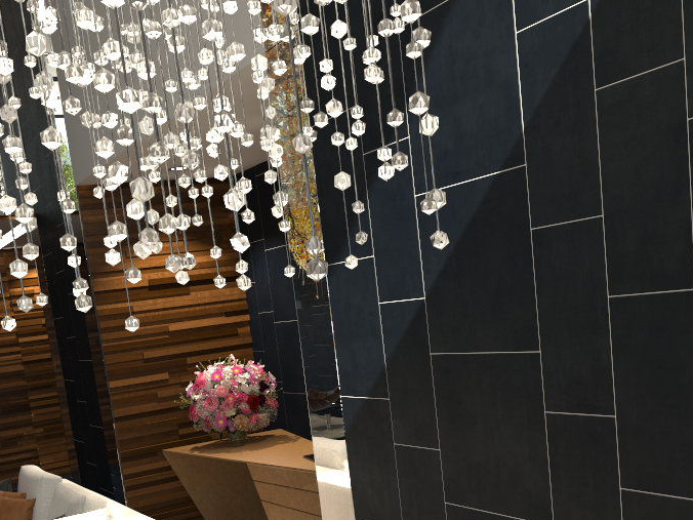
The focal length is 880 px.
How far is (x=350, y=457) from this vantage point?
12.4 feet

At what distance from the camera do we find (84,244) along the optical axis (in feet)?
22.3

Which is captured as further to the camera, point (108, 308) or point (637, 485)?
point (108, 308)

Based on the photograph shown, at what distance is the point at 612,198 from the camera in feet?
8.32

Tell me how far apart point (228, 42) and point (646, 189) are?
2.51 meters

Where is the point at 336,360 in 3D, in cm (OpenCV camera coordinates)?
(-4, 43, 381)

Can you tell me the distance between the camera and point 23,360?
10.5 metres

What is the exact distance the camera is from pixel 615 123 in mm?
2523

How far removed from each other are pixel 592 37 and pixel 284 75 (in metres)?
1.68

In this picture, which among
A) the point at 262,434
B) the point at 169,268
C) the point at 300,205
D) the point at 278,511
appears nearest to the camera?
the point at 169,268

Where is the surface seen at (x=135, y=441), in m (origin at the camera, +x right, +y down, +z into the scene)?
(-1.67, 1.41, 6.82)

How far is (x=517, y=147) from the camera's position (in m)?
2.84

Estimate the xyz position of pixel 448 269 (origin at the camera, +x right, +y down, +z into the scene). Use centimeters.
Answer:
(35, 4, 314)

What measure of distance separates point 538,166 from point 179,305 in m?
4.81

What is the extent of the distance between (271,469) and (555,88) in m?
3.41

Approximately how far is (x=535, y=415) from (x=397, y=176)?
1037 millimetres

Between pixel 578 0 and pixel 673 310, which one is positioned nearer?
pixel 673 310

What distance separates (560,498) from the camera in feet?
8.97

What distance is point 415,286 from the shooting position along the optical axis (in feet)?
10.8

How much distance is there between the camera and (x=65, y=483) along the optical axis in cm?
497

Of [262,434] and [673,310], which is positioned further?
[262,434]

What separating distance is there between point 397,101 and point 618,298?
3.87 feet

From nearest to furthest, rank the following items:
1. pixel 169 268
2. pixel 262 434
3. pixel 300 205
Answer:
pixel 169 268 < pixel 300 205 < pixel 262 434
